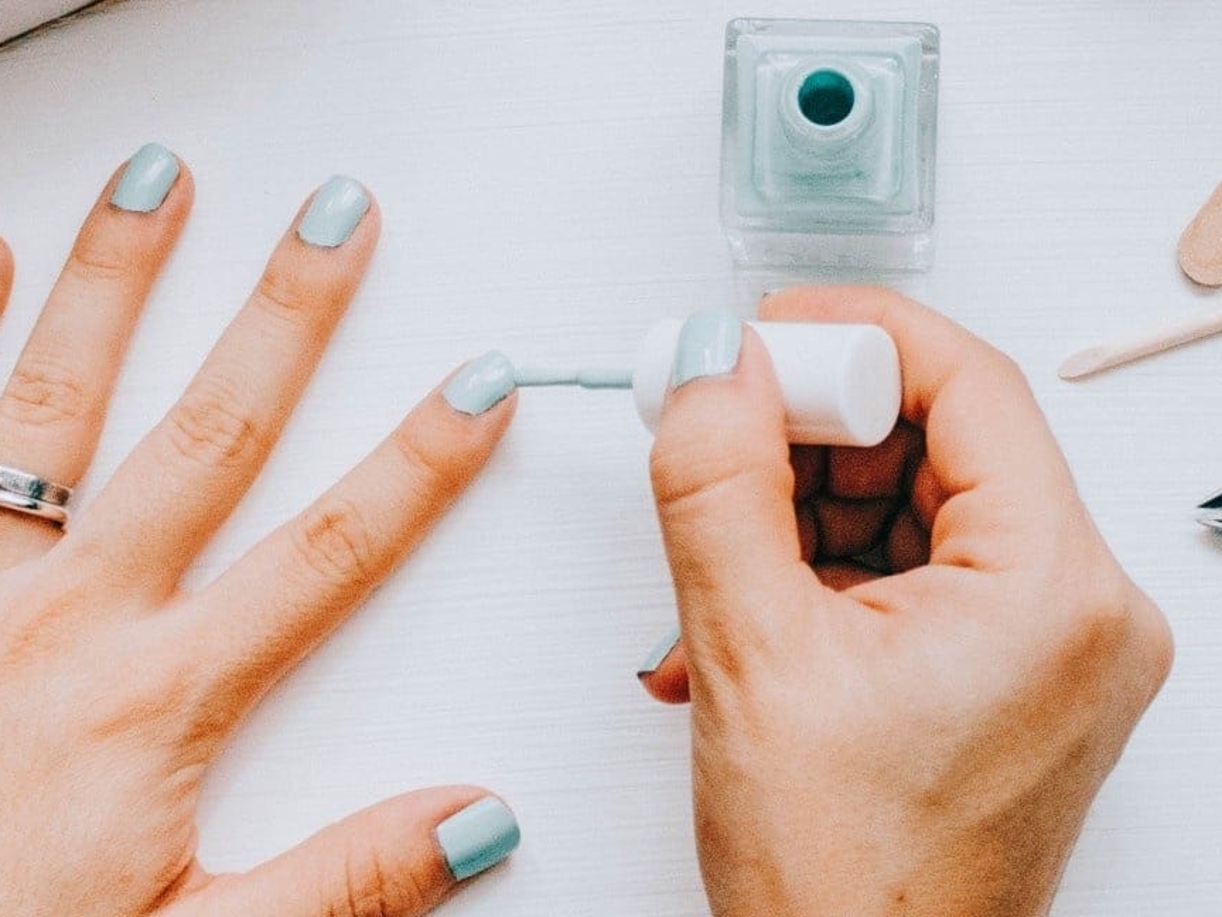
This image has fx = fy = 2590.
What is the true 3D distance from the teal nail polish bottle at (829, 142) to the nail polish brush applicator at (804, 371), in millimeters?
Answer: Around 47 mm.
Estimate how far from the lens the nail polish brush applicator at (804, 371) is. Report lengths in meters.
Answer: Maybe 0.440 m.
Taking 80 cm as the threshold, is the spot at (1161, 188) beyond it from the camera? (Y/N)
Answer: N.
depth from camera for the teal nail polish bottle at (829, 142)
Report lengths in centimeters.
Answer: 46.4 cm, roughly.
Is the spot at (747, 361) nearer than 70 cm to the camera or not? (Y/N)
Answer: Y.
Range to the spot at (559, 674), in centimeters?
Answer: The camera is 48.7 cm from the spot at (559, 674).
